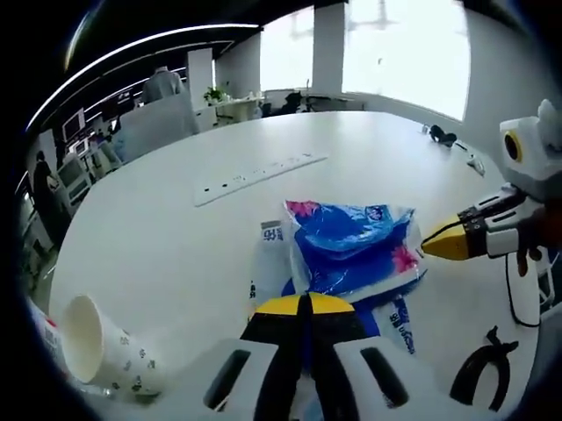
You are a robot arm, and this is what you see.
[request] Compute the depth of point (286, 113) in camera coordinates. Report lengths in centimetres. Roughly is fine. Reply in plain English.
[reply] Point (286, 113) has a depth from the camera of 221 centimetres.
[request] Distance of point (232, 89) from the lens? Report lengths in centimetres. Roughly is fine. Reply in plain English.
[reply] Measured from the camera, point (232, 89) is 420 centimetres away.
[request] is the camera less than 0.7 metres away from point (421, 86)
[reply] Nope
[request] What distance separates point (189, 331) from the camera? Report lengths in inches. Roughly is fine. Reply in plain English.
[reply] From the viewpoint of this photo, point (189, 331) is 5 inches away.
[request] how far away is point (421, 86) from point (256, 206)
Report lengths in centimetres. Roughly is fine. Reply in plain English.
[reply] Between point (256, 206) and point (421, 86), the distance is 237 centimetres.
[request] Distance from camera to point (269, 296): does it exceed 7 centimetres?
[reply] Yep
